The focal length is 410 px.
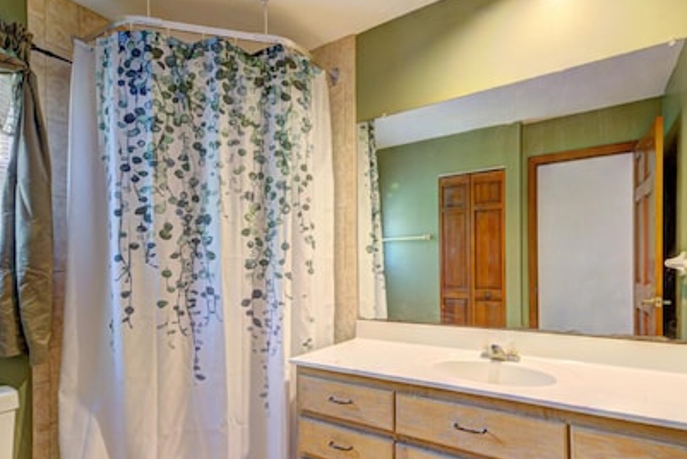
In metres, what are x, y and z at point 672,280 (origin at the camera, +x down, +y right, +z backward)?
(0.18, 1.15, -1.40)

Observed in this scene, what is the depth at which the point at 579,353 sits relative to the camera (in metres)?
1.52

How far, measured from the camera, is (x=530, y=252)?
167 centimetres

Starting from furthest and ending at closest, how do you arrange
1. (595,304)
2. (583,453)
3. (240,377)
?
(240,377) > (595,304) > (583,453)

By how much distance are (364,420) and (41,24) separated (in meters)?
2.20

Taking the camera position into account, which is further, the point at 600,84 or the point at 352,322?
the point at 352,322

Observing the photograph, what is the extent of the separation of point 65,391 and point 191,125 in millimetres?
1256

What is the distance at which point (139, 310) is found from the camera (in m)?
1.73

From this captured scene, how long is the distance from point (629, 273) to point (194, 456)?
1.94 metres

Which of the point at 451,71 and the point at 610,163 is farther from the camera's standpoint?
the point at 451,71

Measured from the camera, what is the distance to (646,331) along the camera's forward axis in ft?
4.65

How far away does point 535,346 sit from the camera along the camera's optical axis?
5.31ft

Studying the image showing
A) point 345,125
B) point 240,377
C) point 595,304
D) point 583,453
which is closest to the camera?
point 583,453

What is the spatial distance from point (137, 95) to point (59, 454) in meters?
1.65

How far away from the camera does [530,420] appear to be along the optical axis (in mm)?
1146

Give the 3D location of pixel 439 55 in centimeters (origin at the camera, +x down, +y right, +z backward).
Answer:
(-79, 45, -198)

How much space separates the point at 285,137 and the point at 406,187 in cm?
63

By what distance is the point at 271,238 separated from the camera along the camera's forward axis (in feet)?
6.36

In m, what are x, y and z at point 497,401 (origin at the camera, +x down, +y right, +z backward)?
(0.53, 0.47, -1.21)

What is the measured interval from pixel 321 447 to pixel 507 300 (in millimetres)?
983

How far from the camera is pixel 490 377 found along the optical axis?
1.57 m

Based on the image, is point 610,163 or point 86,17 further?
point 86,17

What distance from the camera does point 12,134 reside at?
1.76 m
